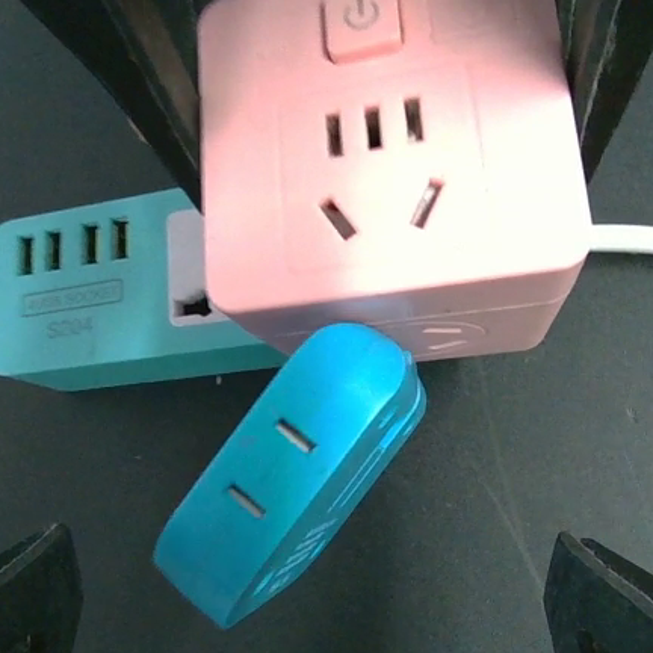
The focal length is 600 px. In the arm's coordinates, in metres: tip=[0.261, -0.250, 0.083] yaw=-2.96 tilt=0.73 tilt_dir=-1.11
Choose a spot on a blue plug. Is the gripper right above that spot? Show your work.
Blue plug: pixel (327, 427)
Spot straight below the gripper: (378, 549)
Error right in the picture: about 0.004 m
Error up in the picture: about 0.023 m
Picture right, in the arm's axes = (cos(yaw), sin(yaw)) = (cos(-2.96), sin(-2.96)) = (-0.984, -0.181)
Picture up, in the arm's axes = (-sin(yaw), cos(yaw)) = (0.181, -0.984)
Move = error right * picture right + error up * picture up = 0.004 * (-0.984, -0.181) + 0.023 * (0.181, -0.984) = (0.000, -0.023) m
Target = tip + move = (0.261, -0.250) + (0.000, -0.023) = (0.261, -0.273) m
Length of the move = sqrt(0.000^2 + (-0.023)^2) = 0.023 m
Lined up (within 0.02 m)? 0.023 >= 0.02, so no
